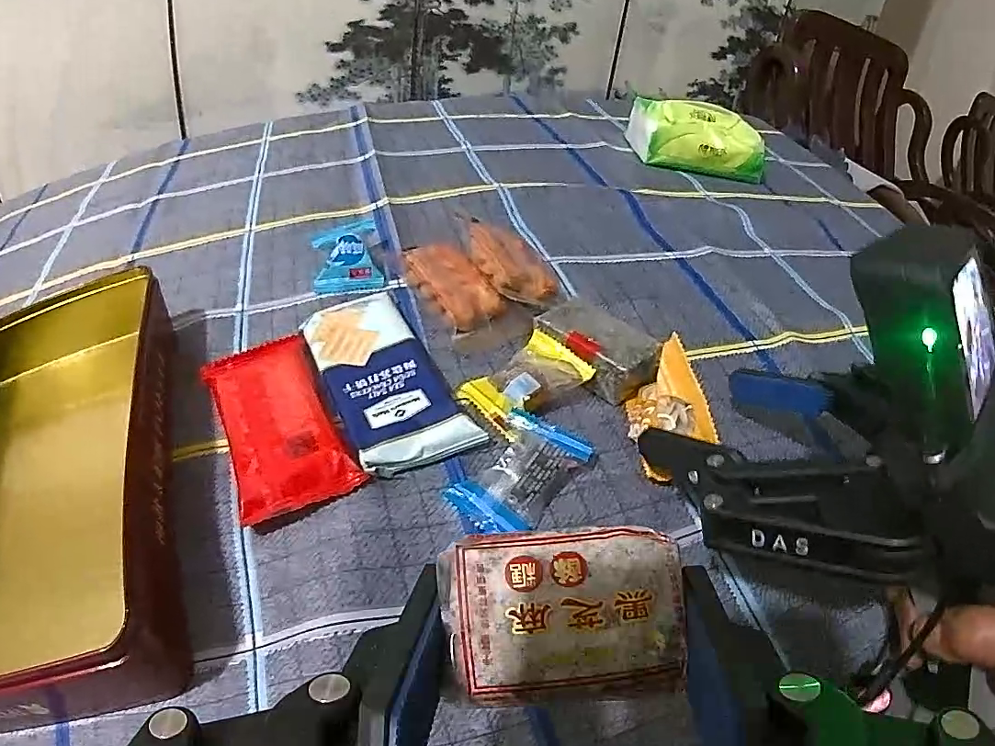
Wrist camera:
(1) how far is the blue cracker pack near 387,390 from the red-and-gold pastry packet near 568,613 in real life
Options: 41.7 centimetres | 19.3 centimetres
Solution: 19.3 centimetres
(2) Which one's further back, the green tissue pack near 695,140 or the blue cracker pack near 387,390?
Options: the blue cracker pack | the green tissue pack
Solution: the green tissue pack
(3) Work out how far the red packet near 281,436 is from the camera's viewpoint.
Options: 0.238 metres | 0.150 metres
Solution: 0.238 metres
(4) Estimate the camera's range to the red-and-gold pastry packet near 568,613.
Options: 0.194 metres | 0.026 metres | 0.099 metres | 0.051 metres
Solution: 0.099 metres
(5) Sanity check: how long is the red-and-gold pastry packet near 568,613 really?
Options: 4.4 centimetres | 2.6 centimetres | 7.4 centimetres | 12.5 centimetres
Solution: 4.4 centimetres
